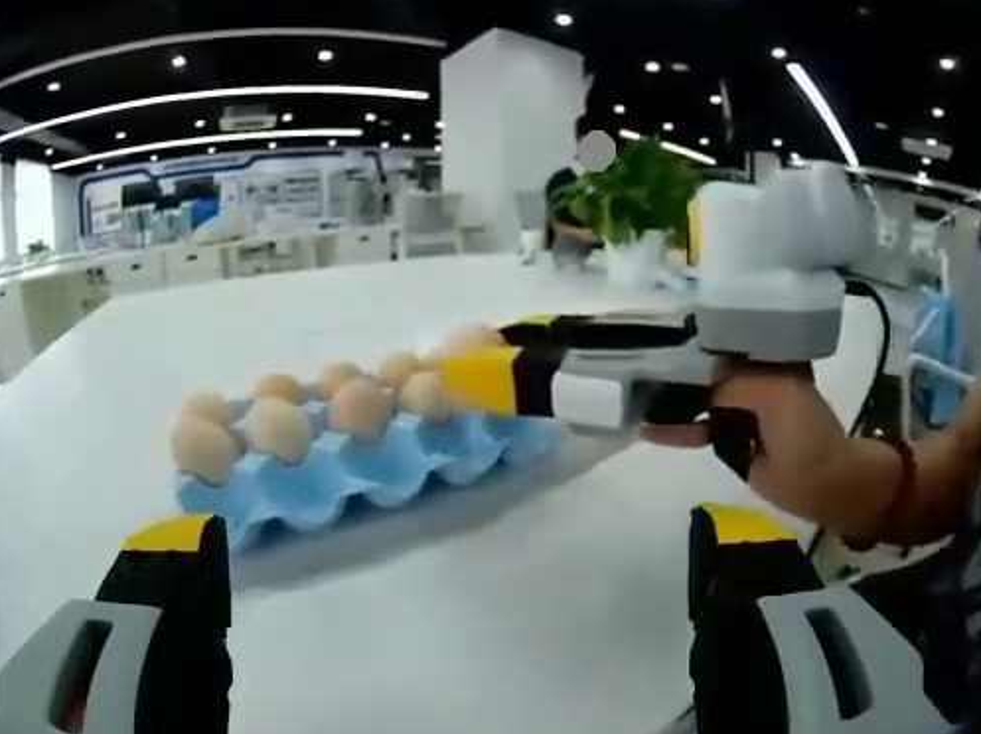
Operator: With a depth crop keeping only points farther than some threshold, which of the brown egg seen at (362,409) or the potted plant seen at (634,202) could be kept while the other is removed?
Robot: the potted plant
Operator: If a robot sorting these two by position mixed up its rule and ordered them left-to-right instead of right-to-left, which comes first, the potted plant or the brown egg seen at (362,409)?
Robot: the brown egg
Operator: Scanning this photo from top to bottom, which do you reach first, the brown egg seen at (362,409) or the potted plant?
Robot: the potted plant
Operator: If this picture were rotated 90 degrees counterclockwise, which of the brown egg seen at (362,409) or the potted plant would be further left?
Robot: the potted plant
Operator: Would the potted plant need a longer hook than the brown egg seen at (362,409) to pull it in to the camera?
Robot: yes
Operator: A person facing the same way as the camera: which side of the potted plant is the brown egg seen at (362,409) on for them, right or left?
Robot: left
